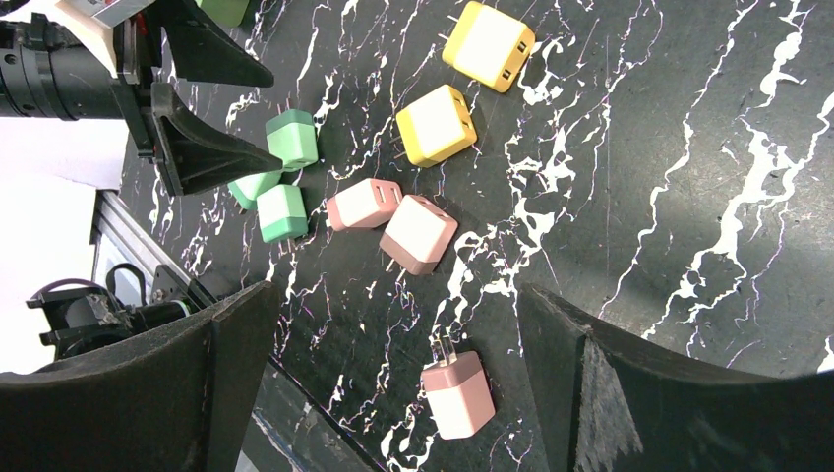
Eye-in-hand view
Q: Should the gripper head right in the camera's view if it wants to get sideways closer to the green plug at (290, 130)?
A: no
Q: Suppose this picture is shown in a mirrored, selfie-style preview. Does the yellow plug at (491, 41) appear on the left or right side of the pink plug at (363, 206)?
A: left
Q: In standard image pixel coordinates, would the check x(the yellow plug at (491, 41)) > x(the pink plug at (363, 206)) pass?
A: yes
Q: Which of the green plug at (290, 130) or the pink plug at (363, 206) leaves more empty space between itself and the bottom of the image?
A: the green plug
Q: Ranking the objects by how close they appear to the image's bottom edge, closest first, does the yellow plug at (491, 41) rank above the green plug at (290, 130)?
A: no
Q: If this photo were flipped top to bottom, which half would the green plug at (290, 130) appear in, left or right?
A: left
